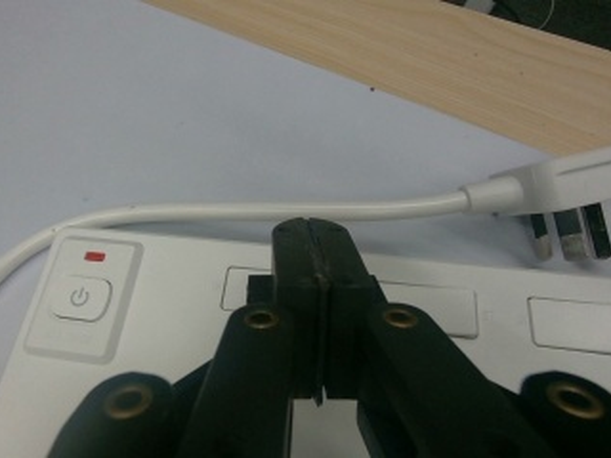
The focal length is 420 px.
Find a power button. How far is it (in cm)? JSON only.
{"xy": [81, 292], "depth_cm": 12.9}
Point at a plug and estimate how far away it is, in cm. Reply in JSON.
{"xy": [562, 186], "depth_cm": 12.4}
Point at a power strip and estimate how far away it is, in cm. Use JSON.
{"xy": [140, 291], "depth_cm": 12.9}
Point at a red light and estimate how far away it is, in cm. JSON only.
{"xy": [94, 256], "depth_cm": 13.4}
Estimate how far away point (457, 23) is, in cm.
23.4
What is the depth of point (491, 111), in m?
0.205
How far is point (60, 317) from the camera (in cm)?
12.7
